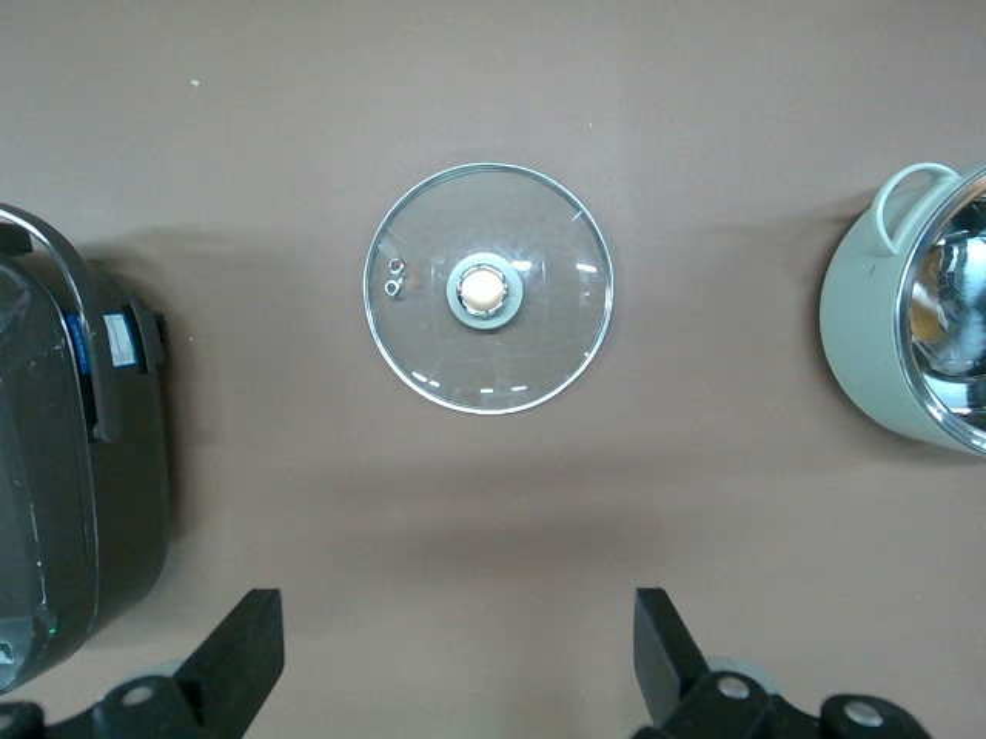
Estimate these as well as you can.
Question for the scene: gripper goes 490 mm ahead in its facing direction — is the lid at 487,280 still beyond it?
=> No.
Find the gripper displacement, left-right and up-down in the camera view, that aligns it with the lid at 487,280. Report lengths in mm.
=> Right by 1 mm and up by 114 mm.
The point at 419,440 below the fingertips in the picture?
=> No.
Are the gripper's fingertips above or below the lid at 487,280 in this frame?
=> Below.
